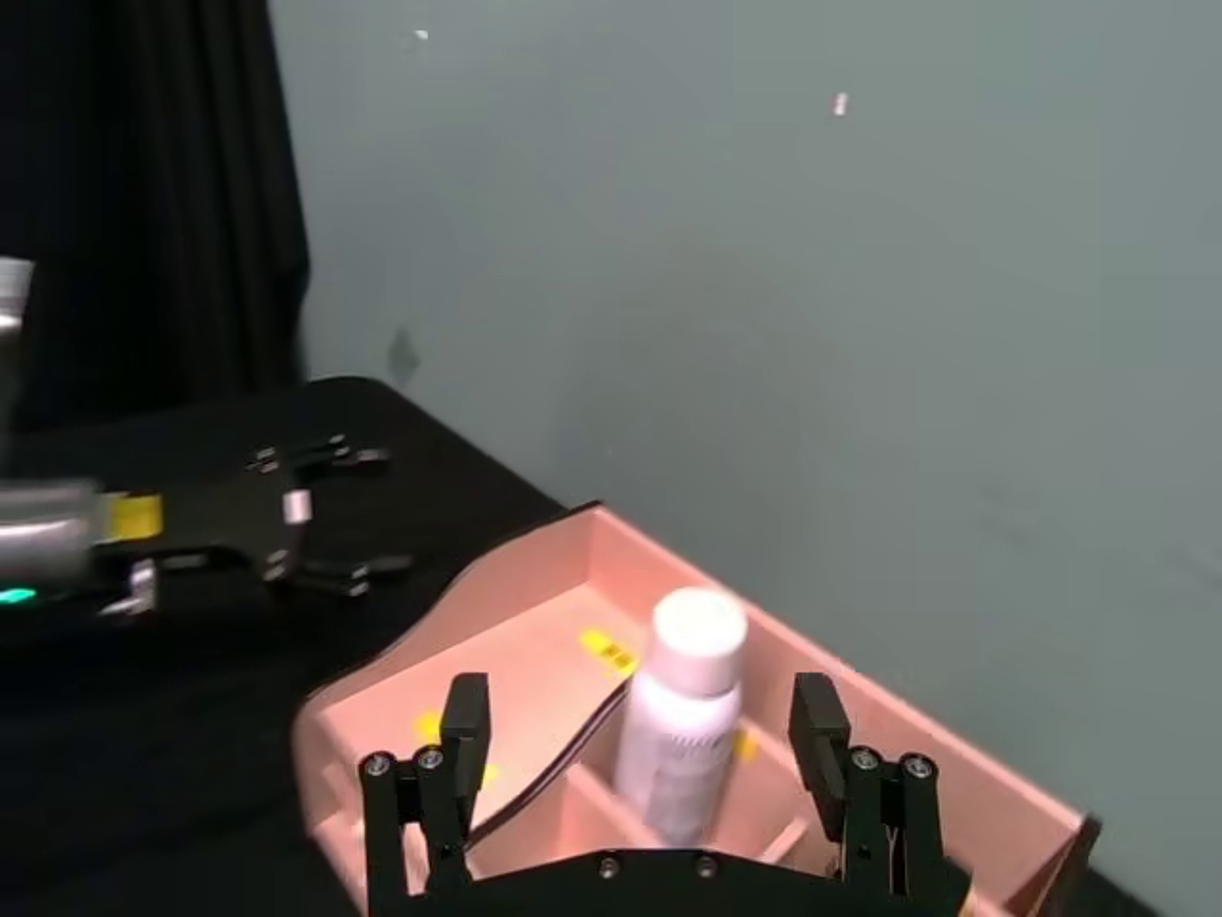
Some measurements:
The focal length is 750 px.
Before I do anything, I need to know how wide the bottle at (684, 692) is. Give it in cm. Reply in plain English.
The width of the bottle at (684, 692) is 4.2cm.

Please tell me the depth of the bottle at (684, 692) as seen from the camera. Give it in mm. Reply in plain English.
The bottle at (684, 692) lies at roughly 274mm from the camera.

